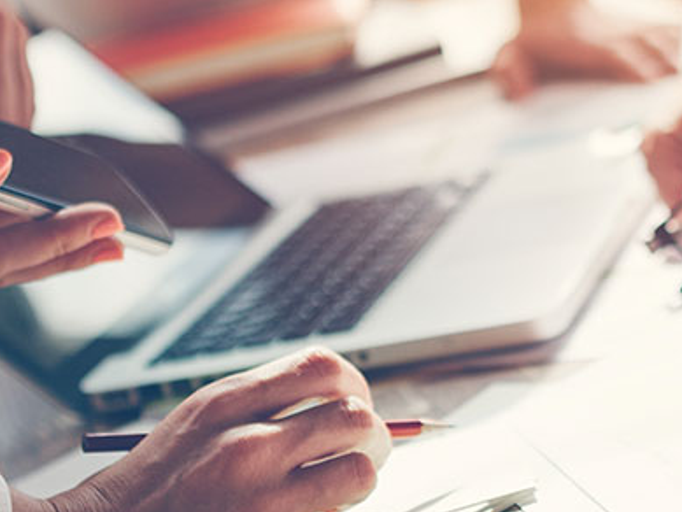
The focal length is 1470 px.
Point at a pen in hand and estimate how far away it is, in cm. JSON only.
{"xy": [134, 437], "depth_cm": 48.6}
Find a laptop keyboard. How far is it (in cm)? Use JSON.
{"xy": [321, 270], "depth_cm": 65.6}
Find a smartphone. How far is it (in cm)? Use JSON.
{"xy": [30, 153], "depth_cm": 51.6}
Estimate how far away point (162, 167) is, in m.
0.752
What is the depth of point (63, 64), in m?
0.801
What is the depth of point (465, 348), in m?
0.546
